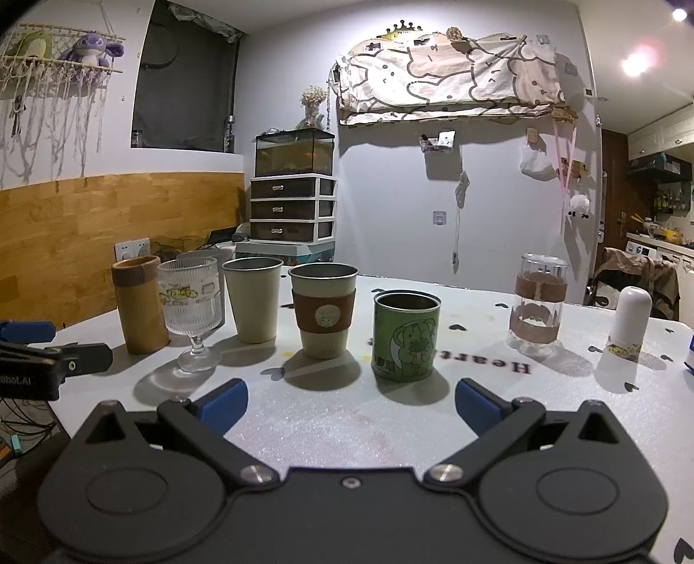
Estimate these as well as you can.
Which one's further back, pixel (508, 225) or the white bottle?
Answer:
pixel (508, 225)
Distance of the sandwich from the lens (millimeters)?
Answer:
not in view
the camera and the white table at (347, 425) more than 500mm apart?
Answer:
no
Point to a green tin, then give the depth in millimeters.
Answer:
(406, 336), 322mm
